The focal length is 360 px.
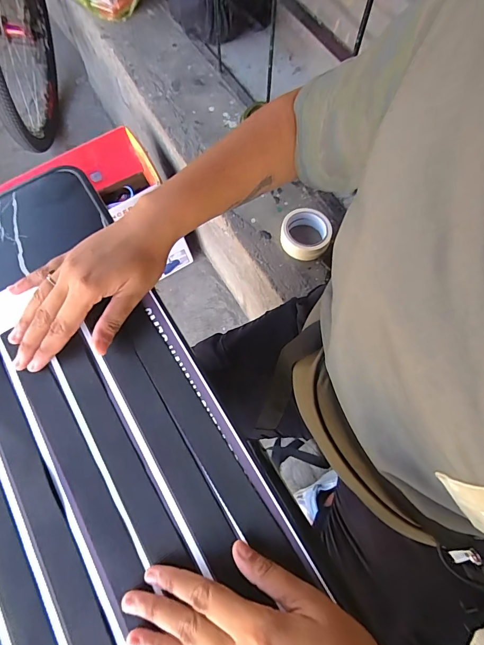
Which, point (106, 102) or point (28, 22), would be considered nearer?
point (28, 22)

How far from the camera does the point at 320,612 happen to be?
22.7 centimetres

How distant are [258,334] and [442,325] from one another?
12.65 inches

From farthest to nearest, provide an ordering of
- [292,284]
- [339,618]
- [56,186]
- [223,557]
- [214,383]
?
[292,284]
[214,383]
[56,186]
[223,557]
[339,618]

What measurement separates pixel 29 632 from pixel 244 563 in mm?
157

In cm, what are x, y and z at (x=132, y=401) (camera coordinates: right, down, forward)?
(-9.2, 6.6, 30.4)

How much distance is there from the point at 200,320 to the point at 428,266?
0.882 m

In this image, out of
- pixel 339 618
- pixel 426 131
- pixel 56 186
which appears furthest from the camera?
pixel 56 186

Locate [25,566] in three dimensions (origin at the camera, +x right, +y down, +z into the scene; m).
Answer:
(-0.159, 0.179, 0.267)

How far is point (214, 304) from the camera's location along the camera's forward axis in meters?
1.089

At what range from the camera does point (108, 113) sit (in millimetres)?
1356

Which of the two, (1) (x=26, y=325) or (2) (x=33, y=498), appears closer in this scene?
(2) (x=33, y=498)

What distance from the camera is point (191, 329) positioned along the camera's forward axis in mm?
1053

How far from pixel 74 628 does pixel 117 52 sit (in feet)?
3.590

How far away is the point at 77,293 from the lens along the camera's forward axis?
298 millimetres

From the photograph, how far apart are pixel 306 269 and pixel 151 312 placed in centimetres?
45.4

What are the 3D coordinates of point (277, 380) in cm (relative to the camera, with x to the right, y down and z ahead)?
(4.9, 7.9, 49.8)

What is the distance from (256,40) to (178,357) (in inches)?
36.83

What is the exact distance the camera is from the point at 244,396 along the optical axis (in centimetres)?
49.6

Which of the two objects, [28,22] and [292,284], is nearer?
[292,284]

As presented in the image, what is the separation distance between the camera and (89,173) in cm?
92.2

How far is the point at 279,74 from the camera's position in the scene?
2.943 ft

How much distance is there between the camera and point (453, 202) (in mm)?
197
